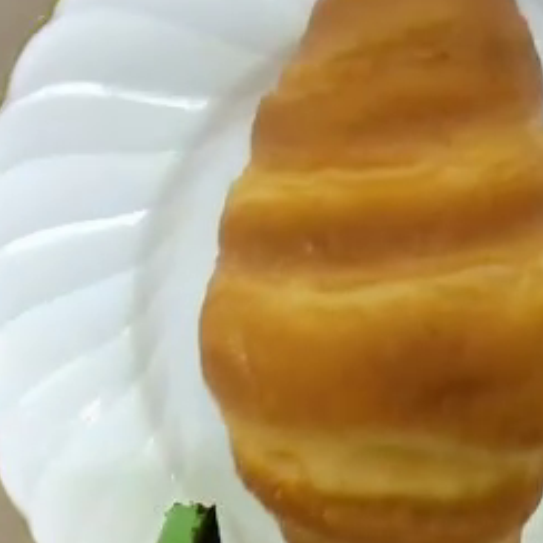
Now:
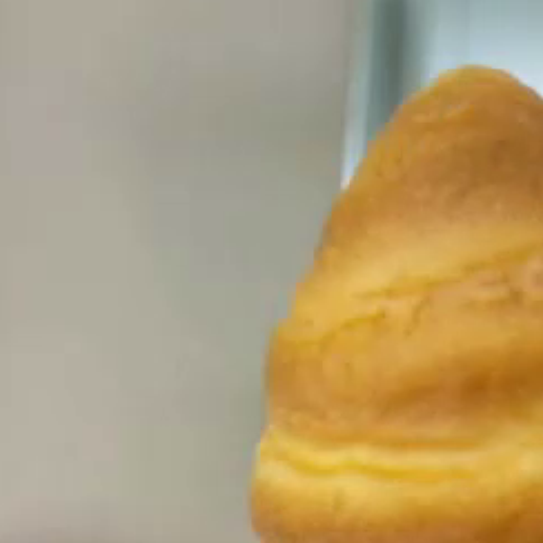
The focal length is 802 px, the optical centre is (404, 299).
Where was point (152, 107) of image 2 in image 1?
out of view
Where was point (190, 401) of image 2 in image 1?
out of view
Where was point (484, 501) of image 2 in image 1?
moved
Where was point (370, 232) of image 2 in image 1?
moved
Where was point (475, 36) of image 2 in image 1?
out of view
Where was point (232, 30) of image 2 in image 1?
out of view
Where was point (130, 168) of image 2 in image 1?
out of view
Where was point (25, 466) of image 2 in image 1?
out of view
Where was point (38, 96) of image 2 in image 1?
out of view
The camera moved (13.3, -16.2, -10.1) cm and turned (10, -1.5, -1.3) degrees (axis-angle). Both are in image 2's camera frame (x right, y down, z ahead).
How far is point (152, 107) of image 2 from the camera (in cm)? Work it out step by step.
Match in image 1: out of view, so can't triangulate
Estimated depth ~ 23.8 cm
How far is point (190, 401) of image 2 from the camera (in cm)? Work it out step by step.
Match in image 1: out of view, so can't triangulate
Estimated depth ~ 24.9 cm
